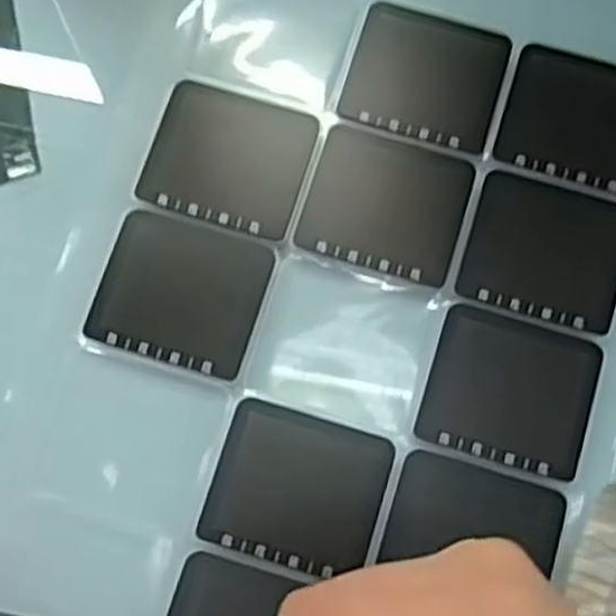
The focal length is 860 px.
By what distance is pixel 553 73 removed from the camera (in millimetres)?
320

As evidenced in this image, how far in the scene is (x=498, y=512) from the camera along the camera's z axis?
0.917 feet

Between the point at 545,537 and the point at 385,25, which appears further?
the point at 385,25

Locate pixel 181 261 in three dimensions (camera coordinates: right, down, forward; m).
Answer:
(-0.044, -0.016, 0.304)

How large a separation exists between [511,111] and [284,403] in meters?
0.137

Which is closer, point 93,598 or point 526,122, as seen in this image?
point 93,598

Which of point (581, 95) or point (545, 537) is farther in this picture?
point (581, 95)

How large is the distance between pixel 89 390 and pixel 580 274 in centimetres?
17.5

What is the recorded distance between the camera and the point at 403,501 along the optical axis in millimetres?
281

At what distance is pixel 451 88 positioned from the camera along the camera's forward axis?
1.052 feet

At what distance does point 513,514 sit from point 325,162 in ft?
0.459

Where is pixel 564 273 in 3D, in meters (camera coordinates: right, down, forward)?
(0.091, -0.012, 0.300)

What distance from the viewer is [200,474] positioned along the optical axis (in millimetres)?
283

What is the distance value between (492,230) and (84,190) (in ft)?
0.483

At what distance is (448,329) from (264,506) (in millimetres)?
87

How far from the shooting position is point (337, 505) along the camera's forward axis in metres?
0.281

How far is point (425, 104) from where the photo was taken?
318mm

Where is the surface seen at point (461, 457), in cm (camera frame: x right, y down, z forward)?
(5.2, 5.1, 28.4)

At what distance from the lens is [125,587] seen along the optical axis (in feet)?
0.900

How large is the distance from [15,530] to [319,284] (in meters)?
0.130

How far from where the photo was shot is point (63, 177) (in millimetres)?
316
